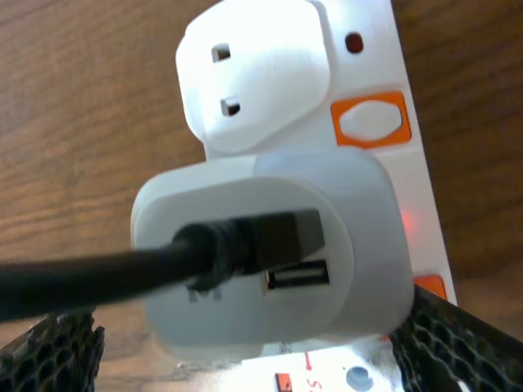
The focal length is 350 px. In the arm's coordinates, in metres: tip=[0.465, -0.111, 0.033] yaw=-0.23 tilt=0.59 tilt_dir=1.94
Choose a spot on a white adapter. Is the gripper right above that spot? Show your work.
White adapter: at (220, 326)
Where the gripper would land: (224, 323)
Error right in the image ≈ 0.004 m
Error up in the image ≈ 0.004 m
Image right, in the arm's axes = (cos(yaw), sin(yaw)) = (cos(-0.23), sin(-0.23)) = (0.974, -0.228)
Image up, in the arm's axes = (-sin(yaw), cos(yaw)) = (0.228, 0.974)
Move = error right * image right + error up * image up = 0.004 * (0.974, -0.228) + 0.004 * (0.228, 0.974) = (0.005, 0.003) m
Target = tip + move = (0.465, -0.111) + (0.005, 0.003) = (0.470, -0.108) m
Distance to move = sqrt(0.005^2 + 0.003^2) = 0.006 m
Lined up (within 0.02 m)? 0.006 < 0.02, so yes
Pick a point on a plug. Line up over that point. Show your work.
Plug: at (252, 59)
Where the gripper would land: (224, 323)
Error right in the image ≈ 0.005 m
Error up in the image ≈ 0.077 m
Image right, in the arm's axes = (cos(yaw), sin(yaw)) = (cos(-0.23), sin(-0.23)) = (0.974, -0.228)
Image up, in the arm's axes = (-sin(yaw), cos(yaw)) = (0.228, 0.974)
Move = error right * image right + error up * image up = 0.005 * (0.974, -0.228) + 0.077 * (0.228, 0.974) = (0.022, 0.074) m
Target = tip + move = (0.465, -0.111) + (0.022, 0.074) = (0.487, -0.037) m
Distance to move = sqrt(0.022^2 + 0.074^2) = 0.077 m
Lined up before the move (within 0.02 m)? 0.077 >= 0.02, so no
